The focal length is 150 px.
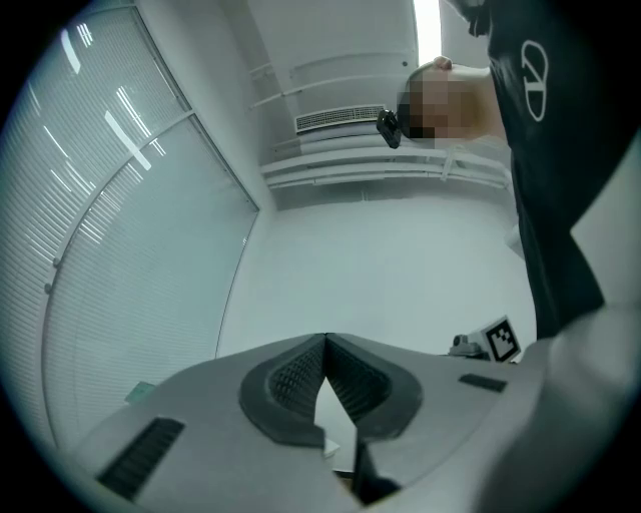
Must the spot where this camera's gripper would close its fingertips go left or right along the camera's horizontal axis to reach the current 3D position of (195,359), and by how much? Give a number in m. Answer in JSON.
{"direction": "left", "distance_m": 0.842}

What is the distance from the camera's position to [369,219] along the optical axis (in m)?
1.500

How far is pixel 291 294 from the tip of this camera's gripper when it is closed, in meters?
1.229

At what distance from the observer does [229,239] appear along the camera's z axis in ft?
3.849

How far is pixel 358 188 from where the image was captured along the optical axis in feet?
5.917

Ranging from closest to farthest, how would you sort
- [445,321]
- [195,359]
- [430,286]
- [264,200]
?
[195,359] → [445,321] → [430,286] → [264,200]

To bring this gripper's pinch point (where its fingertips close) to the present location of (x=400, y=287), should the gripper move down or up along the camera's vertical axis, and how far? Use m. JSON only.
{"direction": "down", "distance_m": 0.180}

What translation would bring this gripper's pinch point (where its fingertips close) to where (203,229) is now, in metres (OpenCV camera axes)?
(-0.856, -0.253, 0.815)

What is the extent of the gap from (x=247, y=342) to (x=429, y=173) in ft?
7.834

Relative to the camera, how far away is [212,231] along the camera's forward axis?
3.294 feet

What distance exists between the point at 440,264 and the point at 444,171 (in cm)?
96.2

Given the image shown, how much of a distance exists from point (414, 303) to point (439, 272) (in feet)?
1.193

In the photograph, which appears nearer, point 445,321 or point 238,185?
point 445,321

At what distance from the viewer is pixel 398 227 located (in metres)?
1.373

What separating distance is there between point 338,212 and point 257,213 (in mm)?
885

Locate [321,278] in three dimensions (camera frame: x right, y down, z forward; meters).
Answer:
(0.000, 0.179, 1.295)

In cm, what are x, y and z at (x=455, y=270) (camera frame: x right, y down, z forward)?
(113.8, 10.8, 103.1)

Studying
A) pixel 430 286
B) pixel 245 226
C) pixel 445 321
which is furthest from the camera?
pixel 245 226

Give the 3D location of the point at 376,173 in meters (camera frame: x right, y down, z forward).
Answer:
(0.594, -0.903, 1.455)

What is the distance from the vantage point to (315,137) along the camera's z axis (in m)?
1.315

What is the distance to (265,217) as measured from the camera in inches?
64.90

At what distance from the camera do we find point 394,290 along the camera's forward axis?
1096mm

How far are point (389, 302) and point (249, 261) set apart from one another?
1.267 metres

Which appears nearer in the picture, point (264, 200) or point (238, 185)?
point (238, 185)

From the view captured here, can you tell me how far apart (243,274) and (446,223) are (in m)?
2.035

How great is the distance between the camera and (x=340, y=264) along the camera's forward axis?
132.3 centimetres
